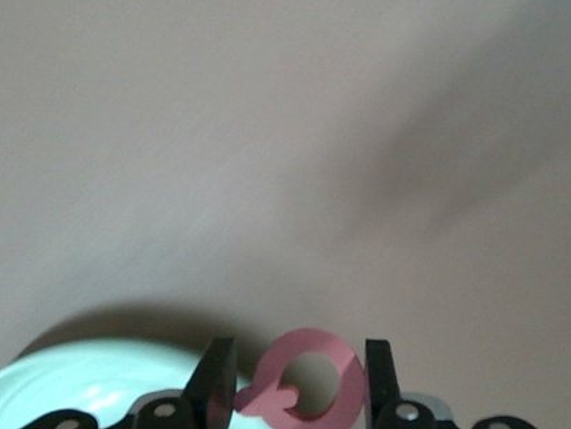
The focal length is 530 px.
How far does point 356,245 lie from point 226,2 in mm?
123

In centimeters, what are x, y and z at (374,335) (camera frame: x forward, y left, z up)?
(25.4, -4.3, -5.8)

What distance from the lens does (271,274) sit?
25.4 centimetres

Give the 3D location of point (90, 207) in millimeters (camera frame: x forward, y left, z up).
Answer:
(257, 91, 4)

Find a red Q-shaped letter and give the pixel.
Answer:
[307,387]

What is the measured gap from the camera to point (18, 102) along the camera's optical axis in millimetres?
250

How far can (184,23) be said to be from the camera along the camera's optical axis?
0.231 m

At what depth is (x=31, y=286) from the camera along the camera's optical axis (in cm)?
27.1

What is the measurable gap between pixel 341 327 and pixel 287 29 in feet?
0.460

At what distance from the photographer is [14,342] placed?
0.917ft

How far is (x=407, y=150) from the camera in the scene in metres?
0.232

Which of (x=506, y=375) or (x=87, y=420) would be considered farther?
(x=506, y=375)

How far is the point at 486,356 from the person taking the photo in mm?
250

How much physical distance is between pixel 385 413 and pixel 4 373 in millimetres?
200

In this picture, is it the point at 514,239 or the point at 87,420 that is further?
the point at 514,239

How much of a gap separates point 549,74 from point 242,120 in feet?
0.448

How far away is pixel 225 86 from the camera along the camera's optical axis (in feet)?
0.773

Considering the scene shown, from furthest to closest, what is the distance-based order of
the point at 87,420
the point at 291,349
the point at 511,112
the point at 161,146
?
the point at 161,146 → the point at 511,112 → the point at 291,349 → the point at 87,420
